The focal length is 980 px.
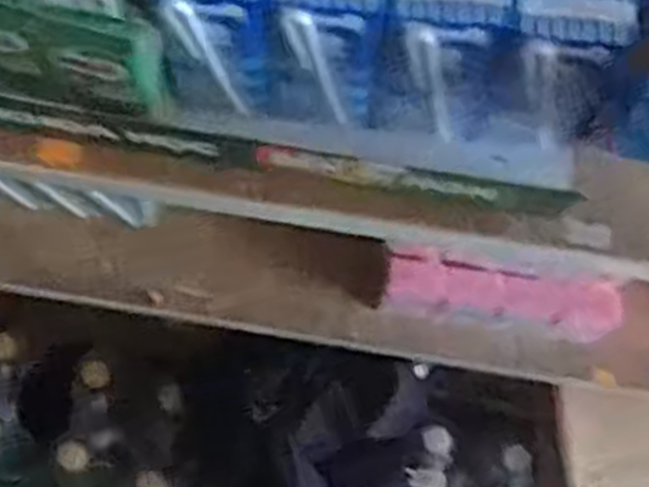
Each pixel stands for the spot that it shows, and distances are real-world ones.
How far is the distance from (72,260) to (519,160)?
1.775 ft

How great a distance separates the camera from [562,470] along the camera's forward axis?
41.23 inches

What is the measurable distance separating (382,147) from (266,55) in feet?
0.319

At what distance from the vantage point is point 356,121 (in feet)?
1.634

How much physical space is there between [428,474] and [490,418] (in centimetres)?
9.3

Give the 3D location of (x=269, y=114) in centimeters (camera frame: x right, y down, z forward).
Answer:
(-2.8, -6.6, 49.1)

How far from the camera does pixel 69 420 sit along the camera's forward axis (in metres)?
1.185

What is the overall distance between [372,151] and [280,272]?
0.418 metres

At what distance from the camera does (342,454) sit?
1.043m

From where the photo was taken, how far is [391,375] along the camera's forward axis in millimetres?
1001

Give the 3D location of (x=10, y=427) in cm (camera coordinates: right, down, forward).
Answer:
(-36.1, 21.1, 112.1)

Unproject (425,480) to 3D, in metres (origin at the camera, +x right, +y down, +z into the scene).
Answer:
(0.110, 0.259, 1.084)

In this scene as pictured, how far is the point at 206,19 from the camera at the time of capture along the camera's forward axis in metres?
0.414

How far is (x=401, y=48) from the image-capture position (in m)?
0.420

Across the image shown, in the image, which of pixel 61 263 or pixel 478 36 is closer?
pixel 478 36

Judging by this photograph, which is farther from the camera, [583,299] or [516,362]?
[516,362]

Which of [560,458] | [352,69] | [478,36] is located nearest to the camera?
[478,36]

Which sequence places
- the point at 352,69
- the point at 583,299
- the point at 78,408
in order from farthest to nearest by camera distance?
1. the point at 78,408
2. the point at 583,299
3. the point at 352,69

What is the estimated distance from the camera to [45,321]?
1.201 metres

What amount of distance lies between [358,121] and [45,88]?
157 millimetres

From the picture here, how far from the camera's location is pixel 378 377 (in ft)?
3.262

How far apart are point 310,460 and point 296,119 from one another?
60.4 cm

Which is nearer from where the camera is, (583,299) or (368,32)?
(368,32)
